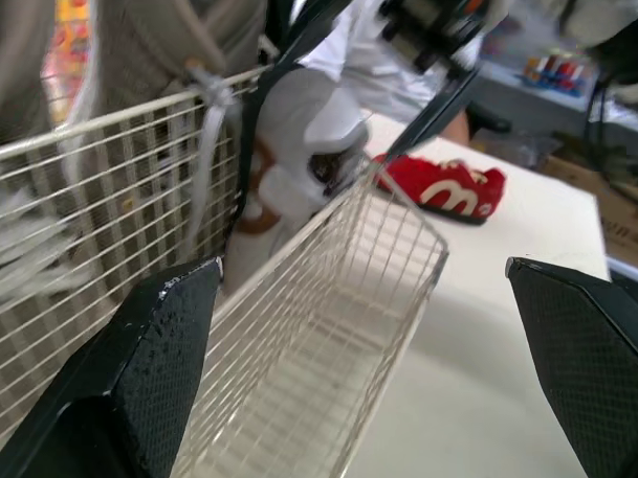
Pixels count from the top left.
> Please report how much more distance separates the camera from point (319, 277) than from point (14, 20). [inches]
7.5
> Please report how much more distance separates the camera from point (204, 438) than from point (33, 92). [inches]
4.1
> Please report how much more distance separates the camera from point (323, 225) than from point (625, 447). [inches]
6.3
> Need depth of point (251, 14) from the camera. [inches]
7.1
